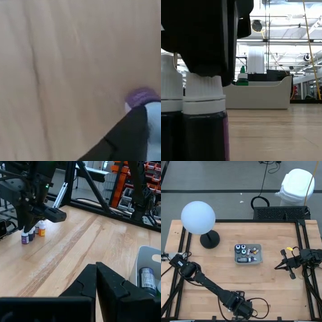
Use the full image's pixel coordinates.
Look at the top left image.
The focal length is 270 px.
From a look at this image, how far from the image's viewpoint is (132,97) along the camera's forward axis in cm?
13.8

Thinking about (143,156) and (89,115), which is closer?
(143,156)

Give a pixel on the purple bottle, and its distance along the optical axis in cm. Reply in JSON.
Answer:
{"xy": [139, 94], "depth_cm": 13.7}

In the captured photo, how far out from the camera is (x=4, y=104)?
144 millimetres

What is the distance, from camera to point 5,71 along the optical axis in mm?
141

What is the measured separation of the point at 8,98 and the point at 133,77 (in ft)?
0.203

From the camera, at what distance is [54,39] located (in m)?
0.137

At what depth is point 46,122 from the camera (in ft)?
0.473

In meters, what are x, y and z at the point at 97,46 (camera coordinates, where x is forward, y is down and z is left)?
(0.137, -0.017, -0.009)

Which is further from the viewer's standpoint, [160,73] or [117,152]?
[160,73]

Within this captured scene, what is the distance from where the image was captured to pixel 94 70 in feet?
0.455

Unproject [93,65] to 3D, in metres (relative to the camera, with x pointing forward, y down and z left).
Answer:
(0.138, -0.008, -0.007)

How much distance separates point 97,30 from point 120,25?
1.2cm

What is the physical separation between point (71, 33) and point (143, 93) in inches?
1.86

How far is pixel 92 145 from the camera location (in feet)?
0.475

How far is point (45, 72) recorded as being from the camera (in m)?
0.140

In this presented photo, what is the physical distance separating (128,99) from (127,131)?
6.0 cm
